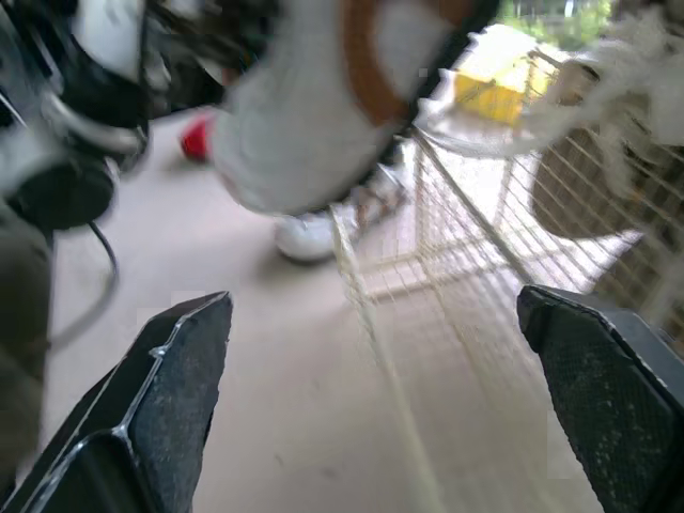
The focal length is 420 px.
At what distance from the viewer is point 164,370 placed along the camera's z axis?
6.6 cm

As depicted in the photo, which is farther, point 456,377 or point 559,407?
point 456,377

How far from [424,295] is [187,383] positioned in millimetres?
282

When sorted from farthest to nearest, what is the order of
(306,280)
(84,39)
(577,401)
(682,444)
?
(306,280) > (84,39) > (577,401) > (682,444)

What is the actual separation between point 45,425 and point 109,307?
0.11 meters

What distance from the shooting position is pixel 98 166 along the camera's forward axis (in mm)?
301

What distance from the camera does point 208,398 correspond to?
86mm

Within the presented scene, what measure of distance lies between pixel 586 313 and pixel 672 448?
25mm

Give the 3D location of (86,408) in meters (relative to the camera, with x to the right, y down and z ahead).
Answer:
(-0.037, 0.022, 0.060)

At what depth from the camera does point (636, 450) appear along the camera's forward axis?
6.4 cm

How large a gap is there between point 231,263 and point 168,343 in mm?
334

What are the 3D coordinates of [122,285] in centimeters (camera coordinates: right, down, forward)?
(-20.7, 2.5, 39.6)

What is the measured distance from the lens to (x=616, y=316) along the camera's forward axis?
0.07 meters

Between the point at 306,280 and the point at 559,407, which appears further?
the point at 306,280

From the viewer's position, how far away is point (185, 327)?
0.07 meters

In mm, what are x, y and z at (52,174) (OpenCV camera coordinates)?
(-199, -59, 287)

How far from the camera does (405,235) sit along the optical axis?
387mm

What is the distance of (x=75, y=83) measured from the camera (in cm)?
27.2

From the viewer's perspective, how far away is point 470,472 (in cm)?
24.6

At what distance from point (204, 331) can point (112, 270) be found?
0.38m

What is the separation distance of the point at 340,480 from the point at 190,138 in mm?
428

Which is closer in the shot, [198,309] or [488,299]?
[198,309]

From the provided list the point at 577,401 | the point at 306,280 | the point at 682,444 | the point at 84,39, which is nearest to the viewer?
the point at 682,444
